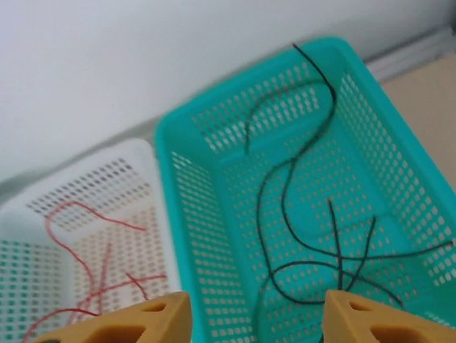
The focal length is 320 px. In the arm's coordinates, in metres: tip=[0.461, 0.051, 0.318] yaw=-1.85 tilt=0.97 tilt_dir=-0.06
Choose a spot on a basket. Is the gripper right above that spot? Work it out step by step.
Basket: pixel (169, 202)
Spot straight below the gripper: (341, 339)
Offset right in the picture: about -0.164 m
Offset up in the picture: about 0.138 m
Picture right, in the arm's axes = (cos(yaw), sin(yaw)) = (cos(-1.85), sin(-1.85)) = (-0.276, -0.961)
Picture up, in the arm's axes = (-sin(yaw), cos(yaw)) = (0.961, -0.276)
Move = offset right * picture right + offset up * picture up = -0.164 * (-0.276, -0.961) + 0.138 * (0.961, -0.276) = (0.178, 0.120) m
New position = tip + move = (0.461, 0.051) + (0.178, 0.120) = (0.639, 0.171) m
Length of the move = sqrt(0.178^2 + 0.120^2) = 0.215 m
Lined up (within 0.02 m)? 0.215 >= 0.02, so no
